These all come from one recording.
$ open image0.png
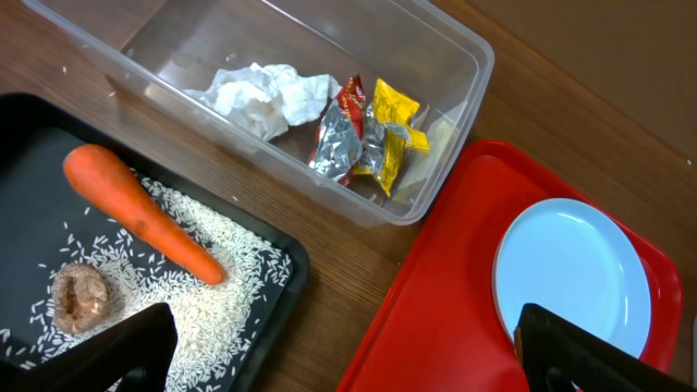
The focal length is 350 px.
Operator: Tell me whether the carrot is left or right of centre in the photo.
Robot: left
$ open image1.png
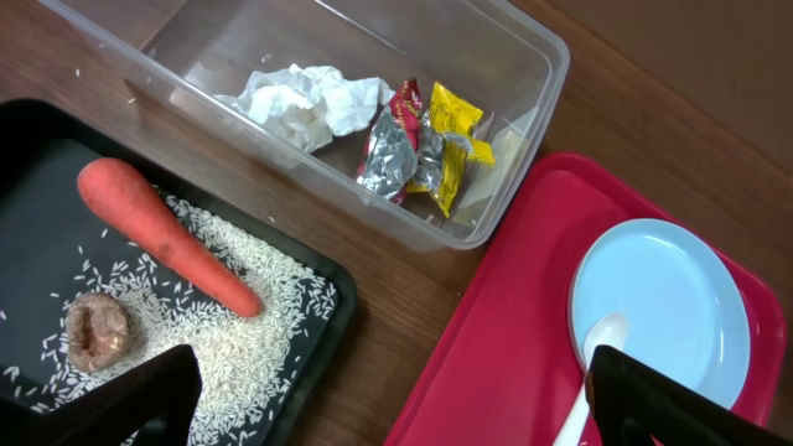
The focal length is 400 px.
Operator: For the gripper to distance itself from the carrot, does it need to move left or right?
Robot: right
